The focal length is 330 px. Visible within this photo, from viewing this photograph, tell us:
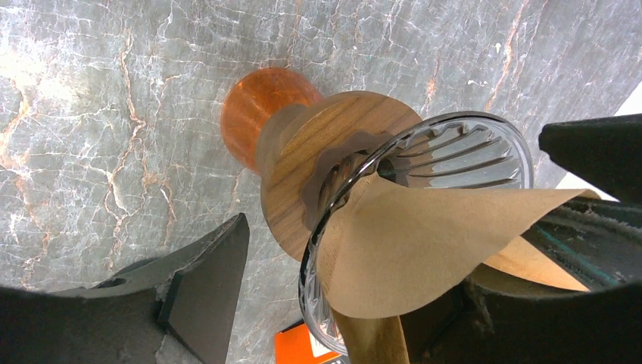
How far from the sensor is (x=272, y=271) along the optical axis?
36.3cm

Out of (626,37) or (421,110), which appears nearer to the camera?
(421,110)

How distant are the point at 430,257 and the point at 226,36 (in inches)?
8.86

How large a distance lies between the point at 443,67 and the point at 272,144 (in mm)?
257

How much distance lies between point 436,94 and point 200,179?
0.258 meters

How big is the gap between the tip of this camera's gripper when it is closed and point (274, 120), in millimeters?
74

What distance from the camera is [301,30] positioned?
0.265 m

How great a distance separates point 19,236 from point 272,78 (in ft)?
0.734

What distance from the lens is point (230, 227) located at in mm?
125

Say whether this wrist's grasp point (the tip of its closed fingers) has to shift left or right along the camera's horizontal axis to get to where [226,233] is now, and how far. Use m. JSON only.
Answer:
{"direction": "left", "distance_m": 0.031}

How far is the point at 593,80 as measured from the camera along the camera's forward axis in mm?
468

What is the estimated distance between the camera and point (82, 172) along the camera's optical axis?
0.241 m

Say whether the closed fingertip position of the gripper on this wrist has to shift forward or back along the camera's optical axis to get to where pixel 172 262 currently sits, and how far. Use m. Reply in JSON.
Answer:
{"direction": "back", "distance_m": 0.059}

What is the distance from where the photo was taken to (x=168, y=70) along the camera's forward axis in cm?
23.6

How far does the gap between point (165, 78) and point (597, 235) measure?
0.257 metres

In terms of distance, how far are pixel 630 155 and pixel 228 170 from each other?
0.259 meters

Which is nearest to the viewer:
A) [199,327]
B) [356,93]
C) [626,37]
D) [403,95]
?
[199,327]

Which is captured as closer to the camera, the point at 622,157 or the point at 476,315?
the point at 476,315

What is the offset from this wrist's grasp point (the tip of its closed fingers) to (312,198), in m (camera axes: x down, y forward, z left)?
(-0.009, 0.013, 0.002)

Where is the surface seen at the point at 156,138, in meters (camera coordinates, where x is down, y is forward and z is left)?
(-0.035, 0.253, 0.127)

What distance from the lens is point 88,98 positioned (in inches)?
8.80

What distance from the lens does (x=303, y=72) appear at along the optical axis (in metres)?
0.280

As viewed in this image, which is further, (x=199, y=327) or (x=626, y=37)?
(x=626, y=37)

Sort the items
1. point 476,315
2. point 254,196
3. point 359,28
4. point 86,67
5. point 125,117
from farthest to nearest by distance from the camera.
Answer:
point 254,196 > point 359,28 > point 125,117 > point 86,67 > point 476,315

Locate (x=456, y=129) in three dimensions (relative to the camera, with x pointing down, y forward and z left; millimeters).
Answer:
(-19, 116, -49)

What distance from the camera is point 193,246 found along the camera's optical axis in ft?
0.344

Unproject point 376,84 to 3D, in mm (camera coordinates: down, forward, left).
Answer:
(-95, 317, -55)
